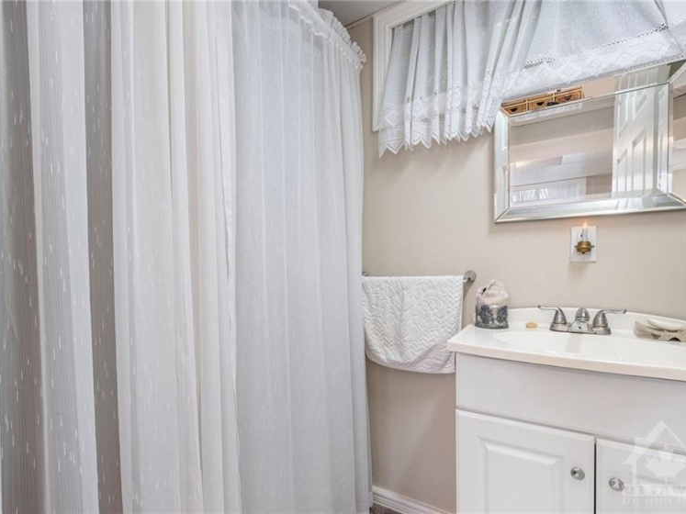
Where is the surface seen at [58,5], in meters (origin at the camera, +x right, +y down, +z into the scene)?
(-0.49, -0.43, 0.58)

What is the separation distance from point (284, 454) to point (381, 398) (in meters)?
0.68

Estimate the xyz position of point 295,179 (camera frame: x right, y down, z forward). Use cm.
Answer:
(-16, -26, 120)

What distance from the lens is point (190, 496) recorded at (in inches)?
29.8

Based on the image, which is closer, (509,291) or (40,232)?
(40,232)

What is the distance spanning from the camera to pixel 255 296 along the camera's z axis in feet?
3.31

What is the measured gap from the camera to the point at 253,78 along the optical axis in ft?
3.38

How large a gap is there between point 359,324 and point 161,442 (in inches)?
36.2

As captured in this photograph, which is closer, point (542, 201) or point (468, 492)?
point (468, 492)

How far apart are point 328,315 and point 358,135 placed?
82 centimetres

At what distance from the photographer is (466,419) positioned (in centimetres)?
104

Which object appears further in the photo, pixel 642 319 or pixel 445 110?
pixel 445 110

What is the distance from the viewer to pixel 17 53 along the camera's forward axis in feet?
1.90

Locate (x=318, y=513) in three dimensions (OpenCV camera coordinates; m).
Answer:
(-0.09, 0.88, 1.20)

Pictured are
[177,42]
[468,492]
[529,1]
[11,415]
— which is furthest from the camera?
[529,1]

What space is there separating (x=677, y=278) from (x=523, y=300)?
1.41ft

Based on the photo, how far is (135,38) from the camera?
0.73 m

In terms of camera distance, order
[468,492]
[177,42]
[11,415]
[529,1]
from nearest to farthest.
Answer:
[11,415]
[177,42]
[468,492]
[529,1]

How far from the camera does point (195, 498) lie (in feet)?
2.48

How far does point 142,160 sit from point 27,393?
462mm

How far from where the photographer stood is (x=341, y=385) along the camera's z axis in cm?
136

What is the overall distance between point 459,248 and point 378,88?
82 centimetres

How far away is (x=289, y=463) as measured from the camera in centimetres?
109
